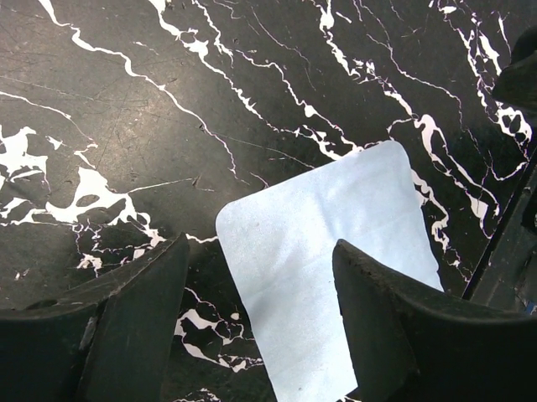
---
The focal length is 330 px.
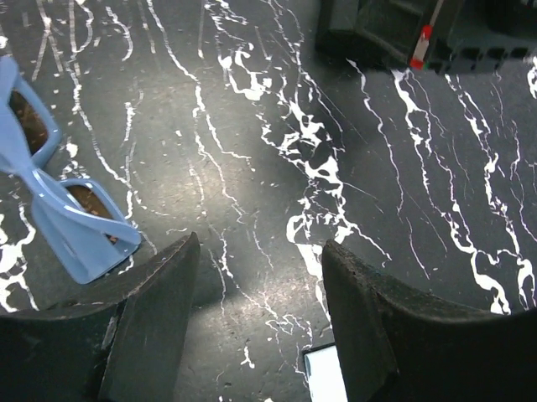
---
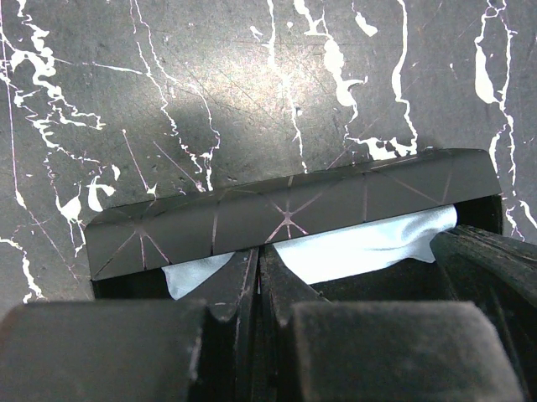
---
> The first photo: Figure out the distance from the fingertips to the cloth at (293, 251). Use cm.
The cloth at (293, 251) is 5 cm away.
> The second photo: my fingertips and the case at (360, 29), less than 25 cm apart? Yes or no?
yes
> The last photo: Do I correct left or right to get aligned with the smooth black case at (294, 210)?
right
